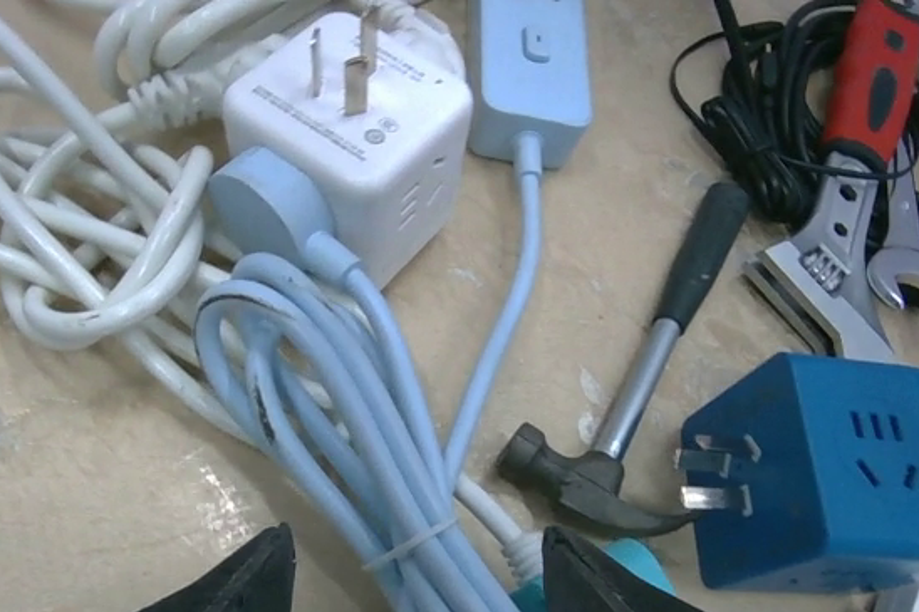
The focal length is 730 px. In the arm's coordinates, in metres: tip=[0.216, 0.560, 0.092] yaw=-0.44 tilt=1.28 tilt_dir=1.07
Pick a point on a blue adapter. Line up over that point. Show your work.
Blue adapter: at (825, 460)
Where the gripper would land: (385, 588)
Gap right in the image ≈ 0.112 m
Gap up in the image ≈ 0.032 m
Image right, in the arm's axes = (cos(yaw), sin(yaw)) = (cos(-0.44), sin(-0.44)) = (0.905, -0.426)
Image up, in the arm's axes = (-sin(yaw), cos(yaw)) = (0.426, 0.905)
Move = gap right × image right + gap up × image up = 0.112 × (0.905, -0.426) + 0.032 × (0.426, 0.905) = (0.115, -0.019) m
New position = tip + move = (0.216, 0.560) + (0.115, -0.019) = (0.331, 0.541) m
Distance to move = √(0.115² + (-0.019)²) = 0.117 m
Already lined up (within 0.02 m)? 0.117 ≥ 0.02, so no
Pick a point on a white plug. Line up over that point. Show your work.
White plug: at (347, 101)
Where the gripper would land: (385, 588)
Gap right in the image ≈ -0.020 m
Gap up in the image ≈ 0.121 m
Image right, in the arm's axes = (cos(yaw), sin(yaw)) = (cos(-0.44), sin(-0.44)) = (0.905, -0.426)
Image up, in the arm's axes = (-sin(yaw), cos(yaw)) = (0.426, 0.905)
Move = gap right × image right + gap up × image up = -0.020 × (0.905, -0.426) + 0.121 × (0.426, 0.905) = (0.033, 0.118) m
New position = tip + move = (0.216, 0.560) + (0.033, 0.118) = (0.249, 0.678) m
Distance to move = √(0.033² + 0.118²) = 0.123 m
Already lined up (within 0.02 m)? 0.123 ≥ 0.02, so no
